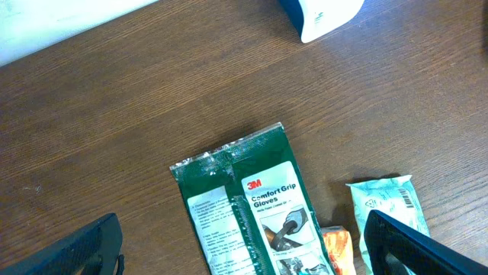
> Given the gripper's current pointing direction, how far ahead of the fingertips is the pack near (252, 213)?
0.137 m
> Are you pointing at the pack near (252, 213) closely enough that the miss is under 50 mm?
no
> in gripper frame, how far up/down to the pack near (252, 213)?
0.121 m down
